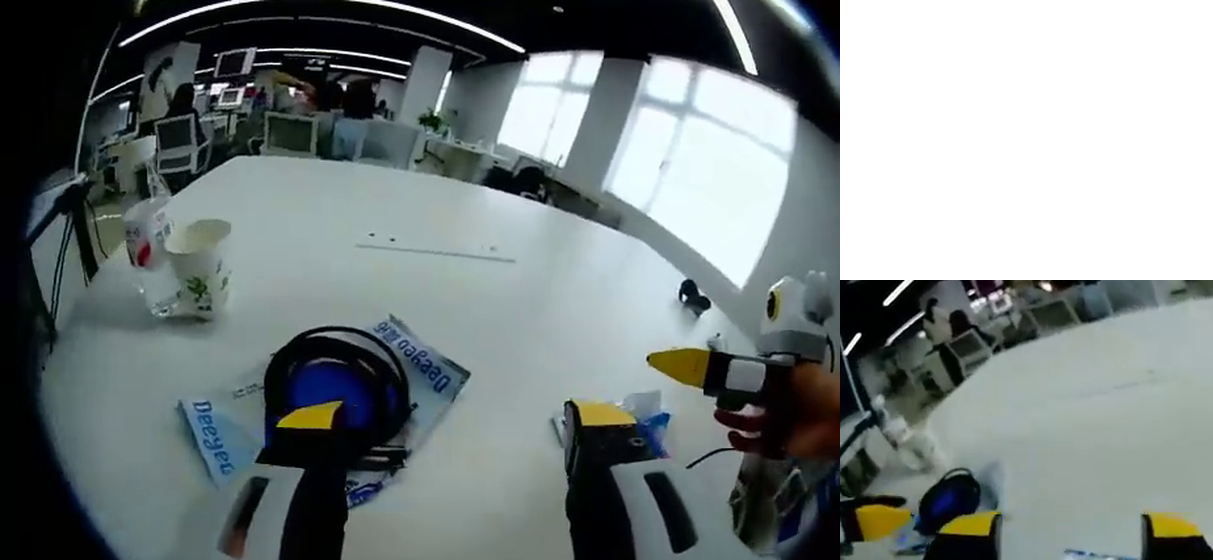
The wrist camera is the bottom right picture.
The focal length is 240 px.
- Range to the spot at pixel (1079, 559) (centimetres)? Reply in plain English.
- The spot at pixel (1079, 559) appears at a camera distance of 19.3 centimetres.
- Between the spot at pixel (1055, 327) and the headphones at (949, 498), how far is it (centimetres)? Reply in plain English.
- From the headphones at (949, 498) to the spot at pixel (1055, 327) it is 207.8 centimetres.
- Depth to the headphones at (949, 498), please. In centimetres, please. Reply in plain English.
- The headphones at (949, 498) appears at a camera distance of 32.8 centimetres.
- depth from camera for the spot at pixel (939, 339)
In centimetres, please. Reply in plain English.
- Relative to the camera, the spot at pixel (939, 339) sits at a depth of 318.0 centimetres.
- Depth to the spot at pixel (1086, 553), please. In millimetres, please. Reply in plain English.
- In camera coordinates, the spot at pixel (1086, 553) has a depth of 194 millimetres.
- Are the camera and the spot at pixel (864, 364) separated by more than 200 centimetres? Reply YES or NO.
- YES
